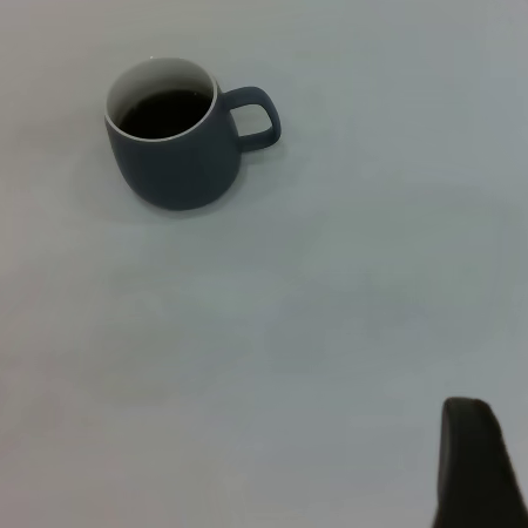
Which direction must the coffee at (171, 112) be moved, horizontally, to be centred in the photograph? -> right
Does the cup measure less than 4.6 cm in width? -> no
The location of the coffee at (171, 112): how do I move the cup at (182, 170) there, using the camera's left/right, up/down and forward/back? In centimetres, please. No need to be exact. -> 2 cm left / 5 cm up / 4 cm forward
